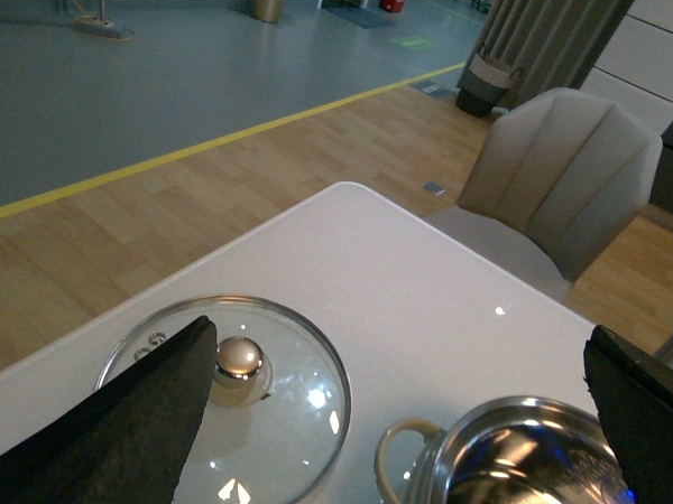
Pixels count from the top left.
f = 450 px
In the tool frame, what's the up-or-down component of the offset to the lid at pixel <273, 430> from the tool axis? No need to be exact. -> down 0.29 m
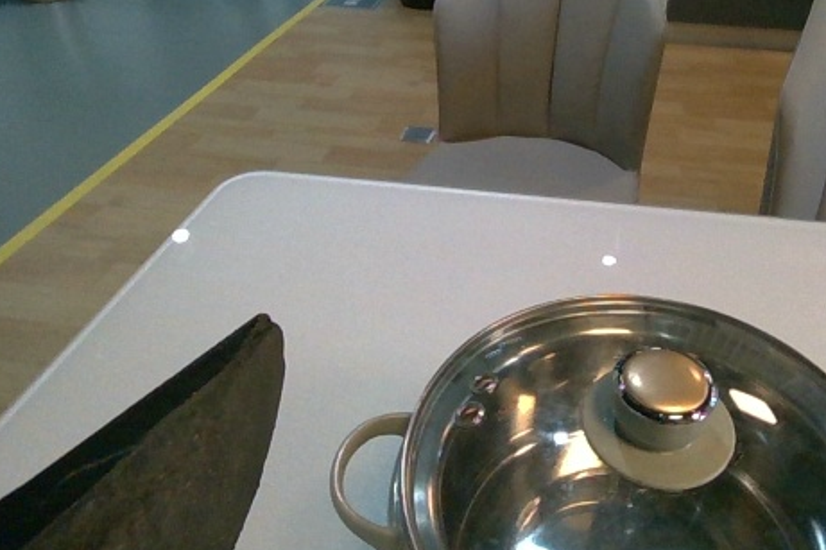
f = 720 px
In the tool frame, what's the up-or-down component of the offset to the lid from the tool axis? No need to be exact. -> down 0.26 m
